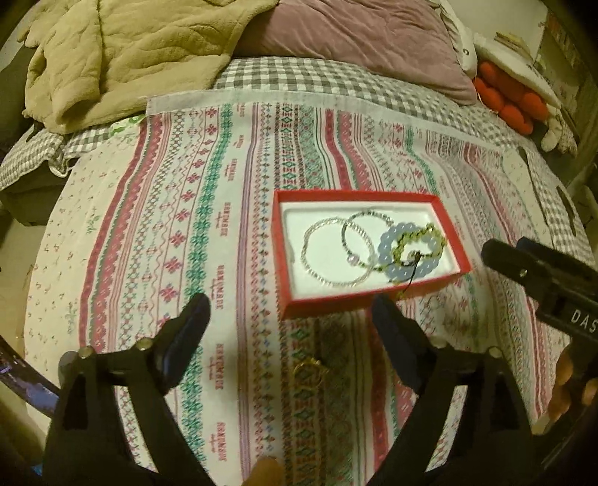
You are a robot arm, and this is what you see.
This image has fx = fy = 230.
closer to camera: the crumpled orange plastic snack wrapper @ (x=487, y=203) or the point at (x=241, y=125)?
There isn't a crumpled orange plastic snack wrapper in this view.

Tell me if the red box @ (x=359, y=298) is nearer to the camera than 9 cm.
Nope

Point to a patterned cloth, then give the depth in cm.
(x=168, y=224), 21 cm

